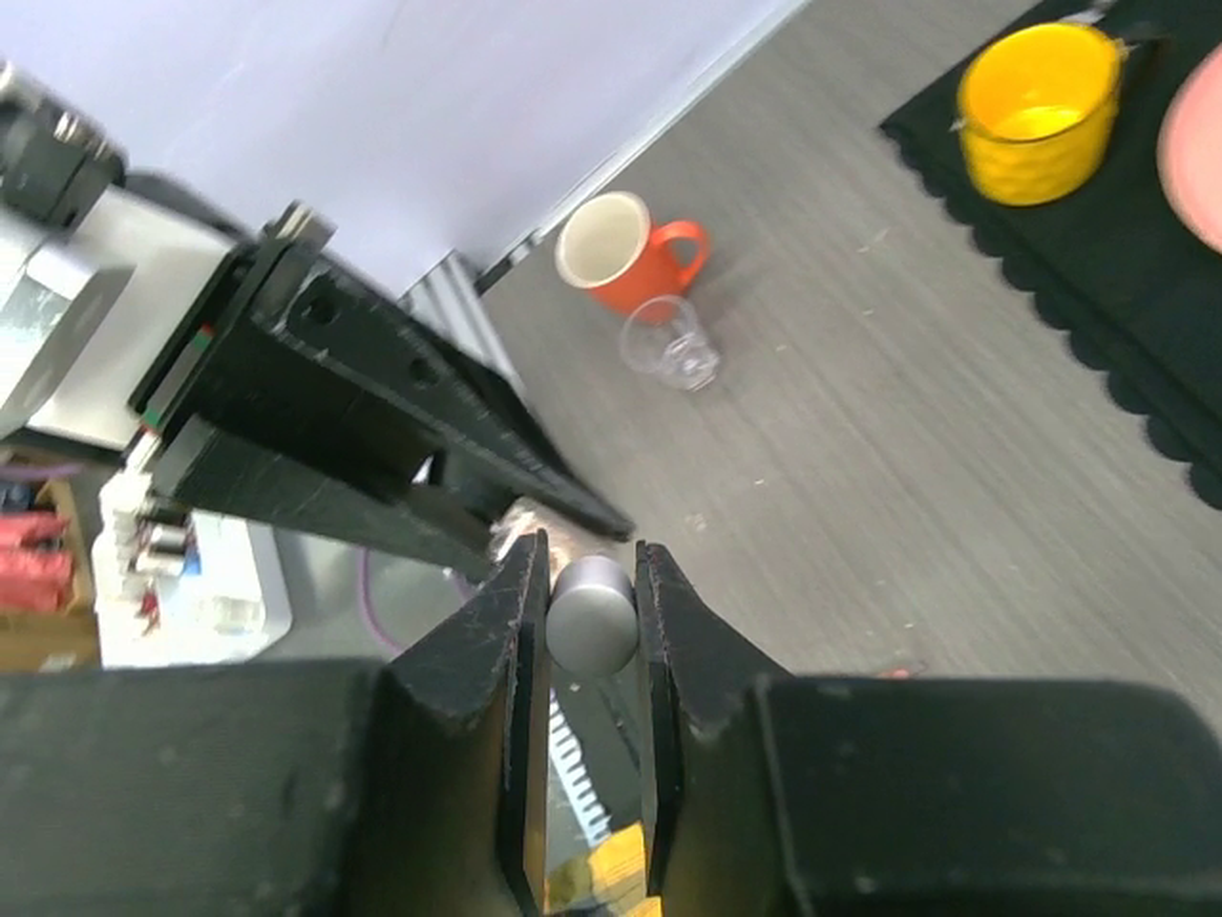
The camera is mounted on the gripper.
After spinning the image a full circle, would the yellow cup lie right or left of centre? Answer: right
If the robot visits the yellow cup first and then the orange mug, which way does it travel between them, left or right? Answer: left
